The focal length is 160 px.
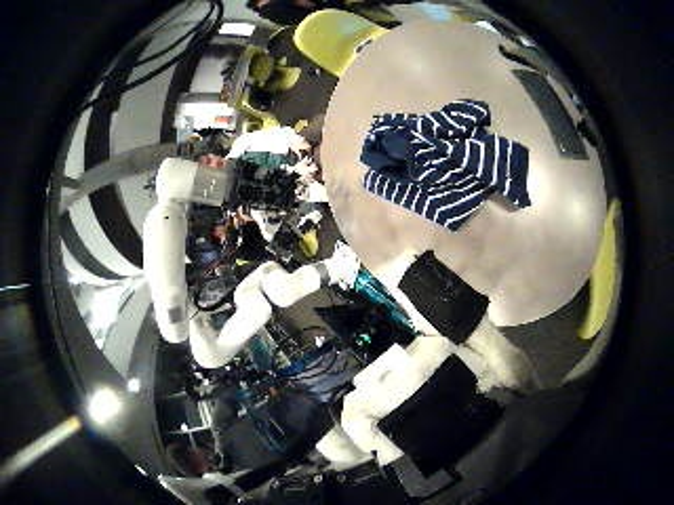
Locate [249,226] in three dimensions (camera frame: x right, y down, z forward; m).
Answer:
(-0.937, -0.254, 1.675)

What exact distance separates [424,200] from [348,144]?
306mm

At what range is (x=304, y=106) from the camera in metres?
1.638

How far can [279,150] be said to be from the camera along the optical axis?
36.22 inches

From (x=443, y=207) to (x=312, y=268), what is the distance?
411mm

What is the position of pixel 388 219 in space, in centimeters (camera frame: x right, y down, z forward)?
(15.1, -7.7, 40.9)

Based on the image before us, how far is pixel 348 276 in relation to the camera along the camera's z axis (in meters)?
0.620

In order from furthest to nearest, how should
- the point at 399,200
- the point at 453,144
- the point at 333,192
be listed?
the point at 333,192, the point at 399,200, the point at 453,144

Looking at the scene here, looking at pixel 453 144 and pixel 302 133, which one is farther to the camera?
pixel 302 133

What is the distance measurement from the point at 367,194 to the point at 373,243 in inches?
5.64

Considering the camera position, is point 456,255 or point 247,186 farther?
point 456,255

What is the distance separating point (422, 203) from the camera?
31.9 cm

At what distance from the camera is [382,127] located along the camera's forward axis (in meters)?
0.270

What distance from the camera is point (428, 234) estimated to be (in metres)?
0.337

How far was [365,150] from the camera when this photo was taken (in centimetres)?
27.5

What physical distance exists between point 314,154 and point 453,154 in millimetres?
889

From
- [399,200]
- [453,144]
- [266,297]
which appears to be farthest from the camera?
[266,297]

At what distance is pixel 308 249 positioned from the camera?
202.3cm

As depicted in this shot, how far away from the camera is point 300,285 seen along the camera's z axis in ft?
1.539

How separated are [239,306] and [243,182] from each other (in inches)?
14.43

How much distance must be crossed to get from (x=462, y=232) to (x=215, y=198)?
0.491 metres

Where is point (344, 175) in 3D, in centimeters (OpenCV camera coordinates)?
(4.0, -23.8, 49.0)
